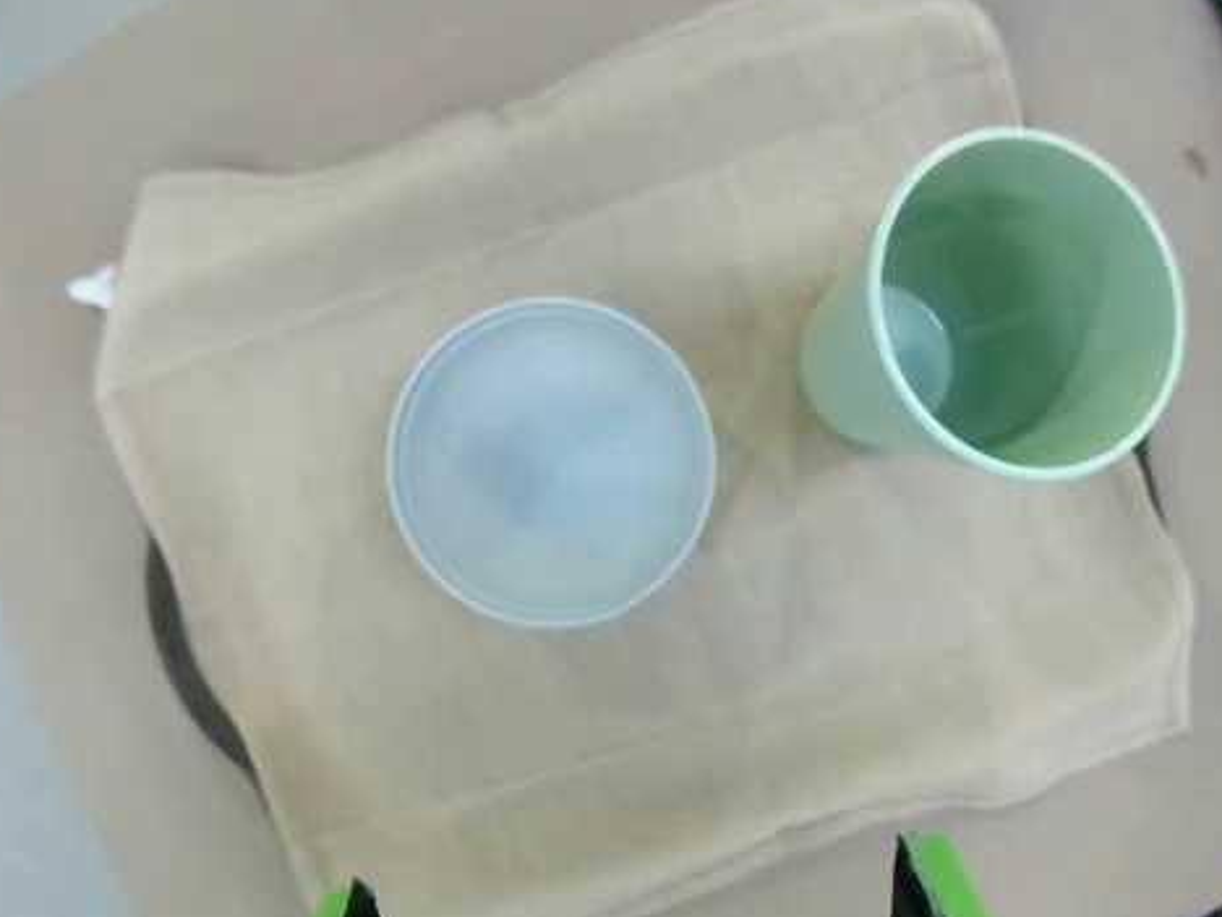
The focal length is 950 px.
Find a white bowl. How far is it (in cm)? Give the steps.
Pixel: (554, 463)
Endpoints: (552, 299), (552, 628)
Size in the image = 628 - 299 = 329 px
Real size ≈ 12.2 cm
Depth = focal length · real size / size in the image = 950 · 12.2 / 329 = 35.2 cm
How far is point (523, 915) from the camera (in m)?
0.389
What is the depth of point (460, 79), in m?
0.361
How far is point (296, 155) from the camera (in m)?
0.361
